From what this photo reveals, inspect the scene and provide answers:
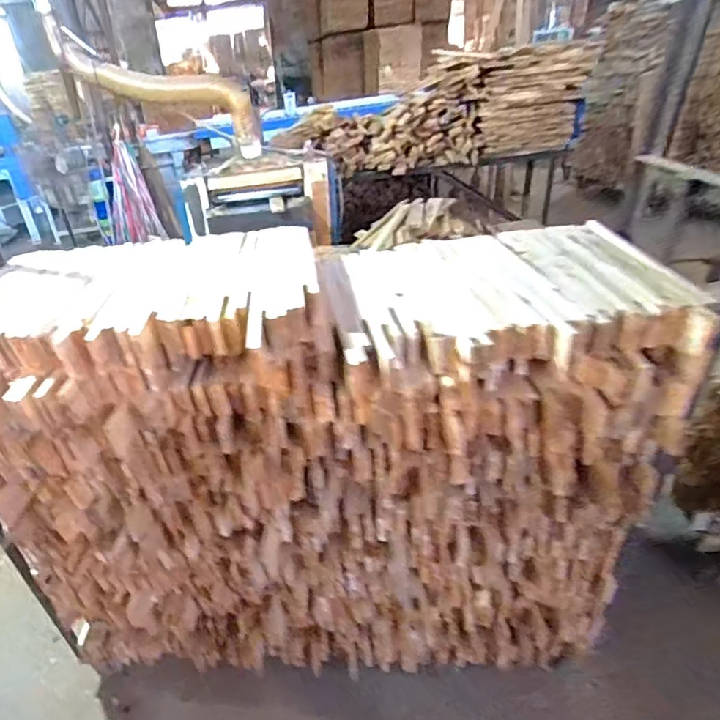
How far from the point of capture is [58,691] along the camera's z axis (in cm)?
130.7

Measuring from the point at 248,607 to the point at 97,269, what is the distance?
90.1 cm

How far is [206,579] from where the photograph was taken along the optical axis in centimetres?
114.2

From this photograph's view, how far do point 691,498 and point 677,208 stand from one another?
3.020 feet

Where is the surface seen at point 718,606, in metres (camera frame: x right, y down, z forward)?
(1.099, 0.782, 1.664)

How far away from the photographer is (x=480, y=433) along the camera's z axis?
100.4 cm

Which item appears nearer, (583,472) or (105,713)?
(583,472)

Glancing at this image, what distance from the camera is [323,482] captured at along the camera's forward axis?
1.03m

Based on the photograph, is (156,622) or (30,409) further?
(156,622)

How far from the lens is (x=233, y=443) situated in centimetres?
98.1

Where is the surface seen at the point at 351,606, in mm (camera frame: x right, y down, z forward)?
(-25, 644, 1253)

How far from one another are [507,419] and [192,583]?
825 millimetres

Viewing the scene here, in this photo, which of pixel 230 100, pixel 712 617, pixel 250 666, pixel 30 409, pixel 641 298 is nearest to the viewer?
pixel 30 409

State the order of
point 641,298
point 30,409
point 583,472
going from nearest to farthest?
point 30,409 < point 641,298 < point 583,472

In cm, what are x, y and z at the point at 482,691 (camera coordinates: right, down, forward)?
(32.4, 89.1, 130.5)

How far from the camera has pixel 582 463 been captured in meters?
1.08

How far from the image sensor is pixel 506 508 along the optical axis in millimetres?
1111

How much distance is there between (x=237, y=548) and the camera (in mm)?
1094

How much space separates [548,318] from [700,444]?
0.91 m

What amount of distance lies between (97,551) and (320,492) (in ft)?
1.82

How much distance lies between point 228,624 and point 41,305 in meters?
0.91

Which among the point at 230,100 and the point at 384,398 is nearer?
the point at 384,398

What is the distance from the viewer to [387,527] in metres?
1.09
